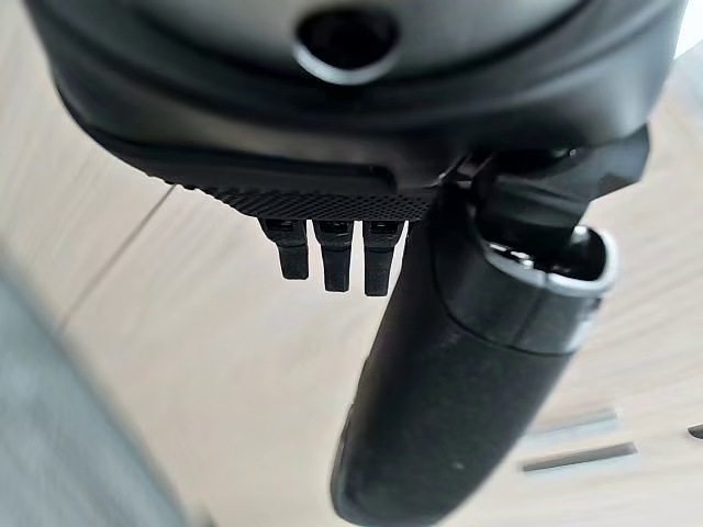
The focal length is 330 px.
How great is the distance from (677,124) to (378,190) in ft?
0.772

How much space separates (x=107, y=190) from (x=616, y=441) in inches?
21.23

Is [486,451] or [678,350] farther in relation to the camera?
[678,350]

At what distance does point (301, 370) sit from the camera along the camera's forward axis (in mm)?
417

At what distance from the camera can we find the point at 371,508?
86mm

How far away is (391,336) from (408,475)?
3.6cm

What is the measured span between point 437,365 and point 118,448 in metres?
0.674

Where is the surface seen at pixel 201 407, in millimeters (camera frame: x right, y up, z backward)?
(-251, -200, -505)

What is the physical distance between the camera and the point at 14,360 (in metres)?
0.489

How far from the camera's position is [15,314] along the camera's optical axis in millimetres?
511

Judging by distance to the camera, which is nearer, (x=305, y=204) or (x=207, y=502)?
(x=305, y=204)

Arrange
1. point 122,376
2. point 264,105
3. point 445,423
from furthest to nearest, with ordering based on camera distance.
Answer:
point 122,376 → point 445,423 → point 264,105

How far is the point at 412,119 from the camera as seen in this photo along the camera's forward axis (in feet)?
0.152

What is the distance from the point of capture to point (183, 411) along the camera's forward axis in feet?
1.709

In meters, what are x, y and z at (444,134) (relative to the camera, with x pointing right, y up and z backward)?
(0.011, 0.021, -0.049)

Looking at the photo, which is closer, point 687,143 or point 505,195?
point 505,195

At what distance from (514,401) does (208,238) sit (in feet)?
1.234

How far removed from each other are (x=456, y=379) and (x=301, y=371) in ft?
1.249

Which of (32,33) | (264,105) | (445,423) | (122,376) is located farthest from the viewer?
(122,376)

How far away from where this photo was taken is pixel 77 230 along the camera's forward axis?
0.387 meters

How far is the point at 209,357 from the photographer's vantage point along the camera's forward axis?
45.6 centimetres

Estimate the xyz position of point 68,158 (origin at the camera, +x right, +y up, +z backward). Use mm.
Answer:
(-311, 122, -345)

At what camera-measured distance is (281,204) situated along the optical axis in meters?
0.081
